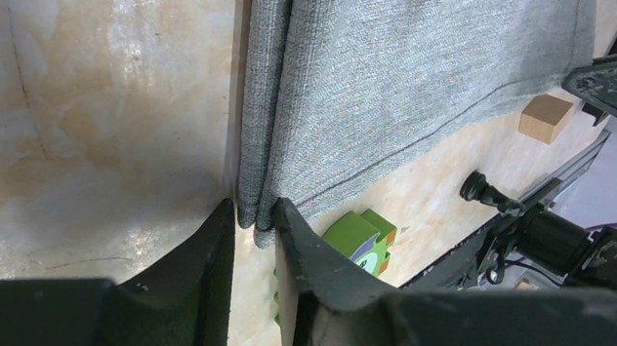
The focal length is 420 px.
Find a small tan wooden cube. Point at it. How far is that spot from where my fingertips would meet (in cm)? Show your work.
Where the fingertips would meet: pixel (254, 209), depth ~ 14.9 cm
Small tan wooden cube: pixel (547, 112), depth ~ 31.8 cm
Forward = object depth - fingertip depth = 31.8 - 14.9 = 16.9 cm
Right of the fingertips ~ 22.3 cm
Down from the fingertips ~ -5.1 cm
Straight-line distance = sqrt(forward**2 + right**2 + down**2) = sqrt(16.9**2 + 22.3**2 + (-5.1)**2) = 28.4 cm
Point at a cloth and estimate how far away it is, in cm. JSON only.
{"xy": [424, 18], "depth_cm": 16.5}
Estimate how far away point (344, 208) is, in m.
0.210
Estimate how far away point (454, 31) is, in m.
0.185
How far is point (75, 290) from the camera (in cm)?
3.4
